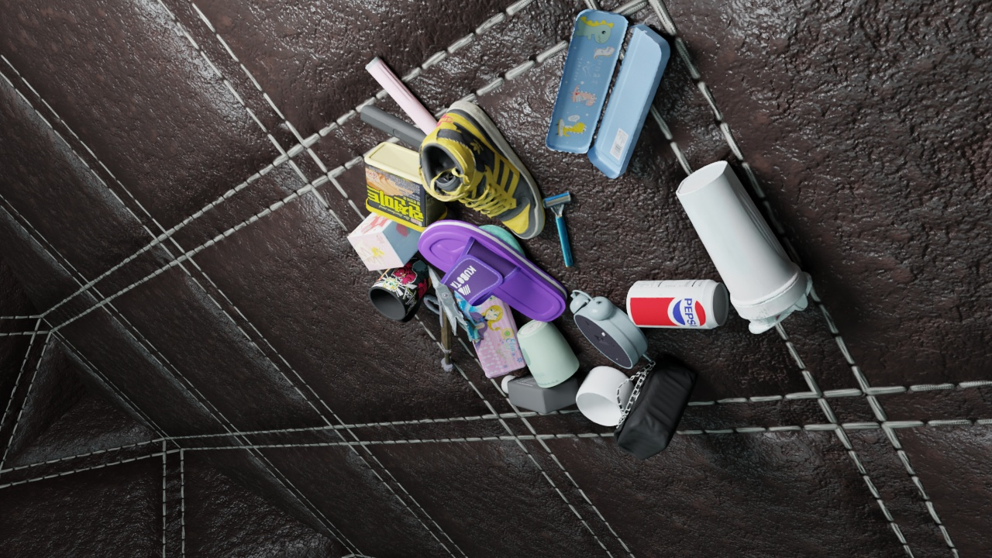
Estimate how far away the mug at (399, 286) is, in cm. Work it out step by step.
Edges: (408, 262), (408, 321)
Real span across the line of sight ~ 11.0 cm
Apparent span = 321 - 262 = 59 px
Focal length ~ 710 px
Depth = focal length * real span / apparent span = 710 * 11.0 / 59 = 132.4 cm
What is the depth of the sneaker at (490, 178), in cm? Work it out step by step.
Edges: (434, 128), (539, 234)
Real span across the line of sight ~ 21.9 cm
Apparent span = sqrt((539 - 434)**2 + (234 - 128)**2) = 149 px
Depth = focal length * real span / apparent span = 710 * 21.9 / 149 = 104.4 cm
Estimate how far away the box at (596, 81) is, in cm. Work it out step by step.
Edges: (624, 16), (573, 153)
Real span across the line of sight ~ 18.4 cm
Apparent span = sqrt((624 - 573)**2 + (153 - 16)**2) = 146 px
Depth = focal length * real span / apparent span = 710 * 18.4 / 146 = 89.5 cm
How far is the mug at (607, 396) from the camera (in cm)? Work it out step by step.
Edges: (614, 367), (593, 422)
Real span across the line of sight ~ 10.4 cm
Apparent span = sqrt((614 - 593)**2 + (422 - 367)**2) = 59 px
Depth = focal length * real span / apparent span = 710 * 10.4 / 59 = 125.2 cm
